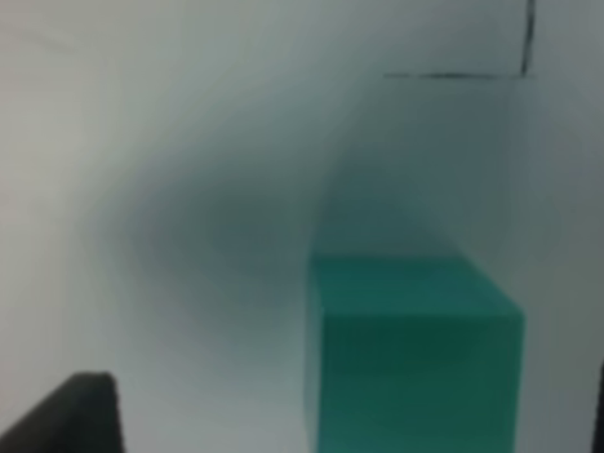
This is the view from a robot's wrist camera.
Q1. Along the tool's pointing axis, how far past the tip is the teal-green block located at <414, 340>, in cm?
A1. ~2.6 cm

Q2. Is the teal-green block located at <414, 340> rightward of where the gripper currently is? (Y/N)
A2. Y

